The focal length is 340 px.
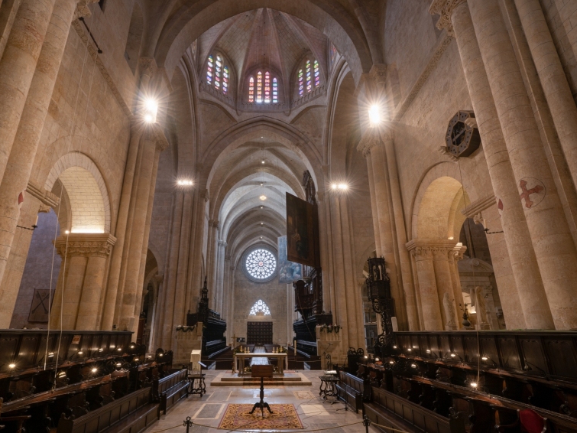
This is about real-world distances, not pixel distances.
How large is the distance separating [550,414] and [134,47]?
12.5 metres

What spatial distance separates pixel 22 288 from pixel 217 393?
11514 mm

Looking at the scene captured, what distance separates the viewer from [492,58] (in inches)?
224

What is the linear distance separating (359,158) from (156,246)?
11717 millimetres

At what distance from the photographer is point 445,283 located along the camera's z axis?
9.45 meters

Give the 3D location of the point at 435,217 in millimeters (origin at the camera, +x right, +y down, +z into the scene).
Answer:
(4030, 30, 9631)

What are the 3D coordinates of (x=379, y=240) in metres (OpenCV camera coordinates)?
(2.83, 0.75, 10.86)

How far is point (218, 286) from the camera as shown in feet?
90.2

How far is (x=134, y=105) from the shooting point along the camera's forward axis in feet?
33.0

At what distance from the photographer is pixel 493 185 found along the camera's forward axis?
569cm

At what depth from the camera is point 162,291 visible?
1640 centimetres

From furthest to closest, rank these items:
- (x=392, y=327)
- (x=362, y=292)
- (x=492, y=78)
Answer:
1. (x=362, y=292)
2. (x=392, y=327)
3. (x=492, y=78)

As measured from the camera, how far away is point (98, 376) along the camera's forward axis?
5.88 m

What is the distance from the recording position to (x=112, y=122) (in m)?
8.98

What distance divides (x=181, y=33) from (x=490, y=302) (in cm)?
1821

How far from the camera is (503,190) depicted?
5477 millimetres

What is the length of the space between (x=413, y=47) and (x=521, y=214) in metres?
6.56

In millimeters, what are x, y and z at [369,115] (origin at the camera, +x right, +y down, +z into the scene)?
(2675, -3335, 11505)

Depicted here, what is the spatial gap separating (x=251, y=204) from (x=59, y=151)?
2641cm

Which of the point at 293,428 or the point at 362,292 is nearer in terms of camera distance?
the point at 293,428

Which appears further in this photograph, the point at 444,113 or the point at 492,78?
the point at 444,113

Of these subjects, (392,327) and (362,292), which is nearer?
(392,327)

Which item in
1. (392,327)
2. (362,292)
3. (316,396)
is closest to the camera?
(316,396)
